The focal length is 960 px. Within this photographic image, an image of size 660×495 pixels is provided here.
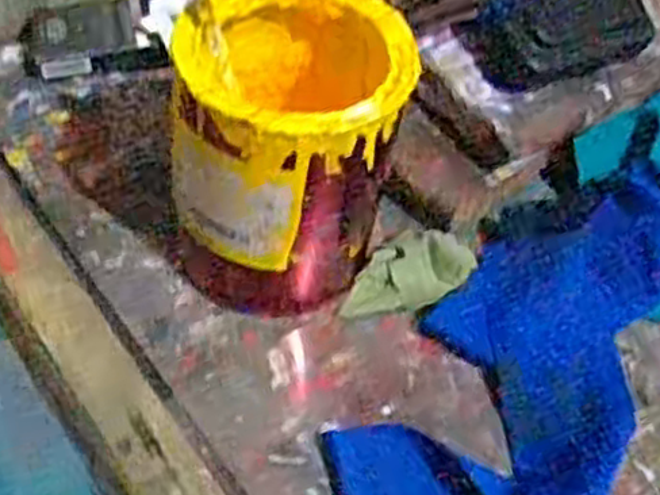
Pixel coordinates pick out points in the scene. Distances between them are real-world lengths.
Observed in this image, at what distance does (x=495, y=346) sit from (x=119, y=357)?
0.620ft

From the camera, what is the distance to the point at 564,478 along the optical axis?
0.45 m

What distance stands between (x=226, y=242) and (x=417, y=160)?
0.14 m

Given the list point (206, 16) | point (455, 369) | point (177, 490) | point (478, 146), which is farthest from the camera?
point (478, 146)

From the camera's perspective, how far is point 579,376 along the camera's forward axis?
482 millimetres

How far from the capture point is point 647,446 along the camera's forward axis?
0.47 meters

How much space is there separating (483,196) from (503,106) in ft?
0.17

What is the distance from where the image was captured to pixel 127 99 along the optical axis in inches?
22.42

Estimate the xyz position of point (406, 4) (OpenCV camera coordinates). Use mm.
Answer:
(45, -144, 570)

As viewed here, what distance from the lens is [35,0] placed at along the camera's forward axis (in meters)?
0.59

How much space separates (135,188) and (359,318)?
0.472ft

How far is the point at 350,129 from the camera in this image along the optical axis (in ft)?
1.33

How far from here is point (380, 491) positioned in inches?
17.23

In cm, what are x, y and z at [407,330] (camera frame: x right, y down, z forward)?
(3.9, 4.2, 49.3)

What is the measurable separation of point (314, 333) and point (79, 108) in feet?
0.67

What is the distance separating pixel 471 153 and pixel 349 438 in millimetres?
177

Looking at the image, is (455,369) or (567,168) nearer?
(455,369)

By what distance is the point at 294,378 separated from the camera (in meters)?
0.47

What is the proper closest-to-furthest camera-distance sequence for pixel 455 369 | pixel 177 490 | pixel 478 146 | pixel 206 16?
pixel 177 490
pixel 206 16
pixel 455 369
pixel 478 146

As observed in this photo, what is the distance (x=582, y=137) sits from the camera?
551mm

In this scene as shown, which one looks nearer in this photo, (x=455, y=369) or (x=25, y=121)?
(x=455, y=369)

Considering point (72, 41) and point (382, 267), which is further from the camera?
point (72, 41)

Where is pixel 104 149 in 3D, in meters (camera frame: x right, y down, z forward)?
(-0.128, -0.056, 0.538)
